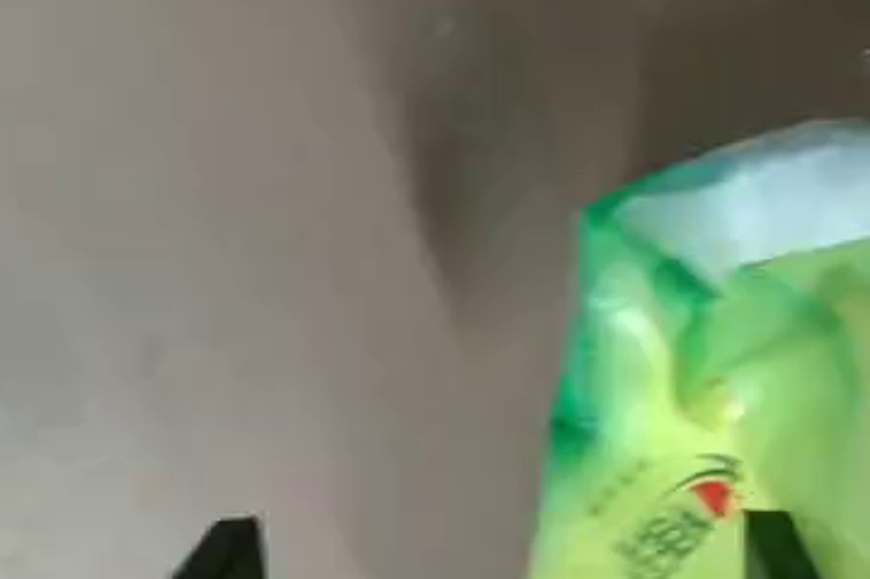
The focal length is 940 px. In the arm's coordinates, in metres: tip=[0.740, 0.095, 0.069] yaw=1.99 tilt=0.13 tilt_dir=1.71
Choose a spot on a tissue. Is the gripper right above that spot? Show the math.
Tissue: at (815, 434)
Where the gripper would land: (495, 411)
Gap right in the image ≈ 0.046 m
Gap up in the image ≈ 0.021 m, ignoring height (the point only appears below the landing spot because of the viewpoint)
Image right, in the arm's axes = (cos(yaw), sin(yaw)) = (cos(1.99), sin(1.99)) = (-0.407, 0.913)
Image up, in the arm's axes = (-sin(yaw), cos(yaw)) = (-0.913, -0.407)
Move = gap right · image right + gap up · image up = 0.046 · (-0.407, 0.913) + 0.021 · (-0.913, -0.407) = (-0.038, 0.033) m
Target = tip + move = (0.740, 0.095) + (-0.038, 0.033) = (0.702, 0.128) m
Distance to move = √((-0.038)² + 0.033²) = 0.050 m
Lined up (within 0.02 m)? 0.050 ≥ 0.02, so no
